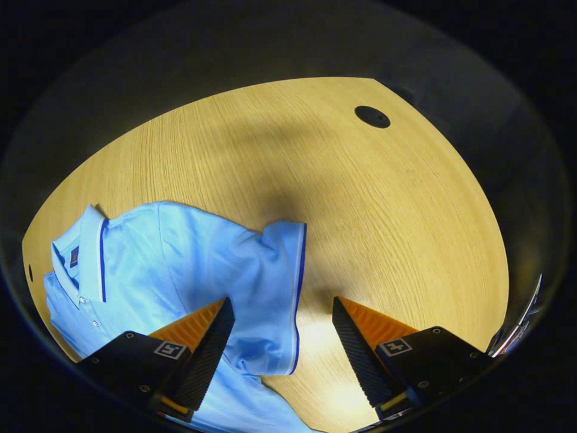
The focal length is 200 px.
Quick one: depth of the pale wood-grain tabletop @ (373,228)? Answer in a sentence.
Seen from the camera, the pale wood-grain tabletop @ (373,228) lies at a depth of 15.3 centimetres.
Quick one: depth of pixel (219,192)? Answer in a sentence.
Seen from the camera, pixel (219,192) lies at a depth of 15.8 centimetres.
Quick one: depth of pixel (199,111)? Answer in a sentence.
Seen from the camera, pixel (199,111) lies at a depth of 19.6 centimetres.
Quick one: depth of pixel (362,146)? Answer in a sentence.
Seen from the camera, pixel (362,146) lies at a depth of 18.4 centimetres.
Quick one: depth of pixel (185,151)? Answer in a sentence.
Seen from the camera, pixel (185,151) lies at a depth of 17.2 centimetres.
Quick one: depth of pixel (338,260)? Answer in a sentence.
Seen from the camera, pixel (338,260) lies at a depth of 14.3 centimetres.
Work out how far pixel (263,296) is from the camera's viewpoint. Answer in a sentence.
Relative to the camera, pixel (263,296) sits at a depth of 13.3 centimetres.
I need the actual distance from pixel (263,296) to the pale wood-grain tabletop @ (373,228), not the on-screen one. Answer in a sentence.
The real-world distance between pixel (263,296) and the pale wood-grain tabletop @ (373,228) is approximately 10.9 centimetres.
